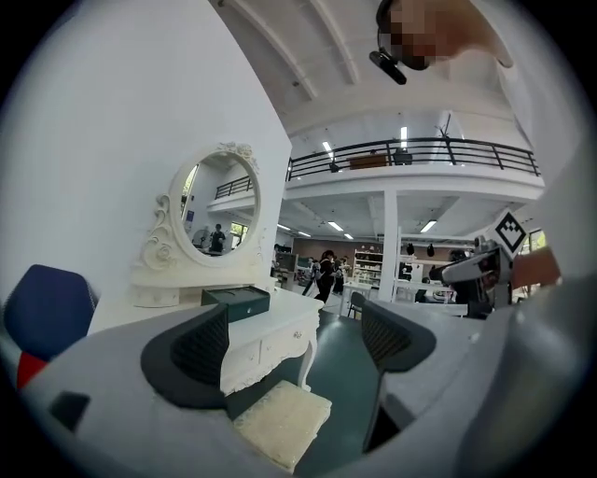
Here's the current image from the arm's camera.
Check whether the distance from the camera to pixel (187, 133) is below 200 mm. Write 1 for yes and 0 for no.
0
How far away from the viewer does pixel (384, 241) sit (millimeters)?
approx. 2212 mm
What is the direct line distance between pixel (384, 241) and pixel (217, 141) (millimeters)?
approx. 2575 mm
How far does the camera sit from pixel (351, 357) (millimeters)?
approx. 1264 mm
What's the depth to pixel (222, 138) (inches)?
approx. 24.0 in
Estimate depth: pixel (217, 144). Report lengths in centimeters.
approx. 59.2 cm
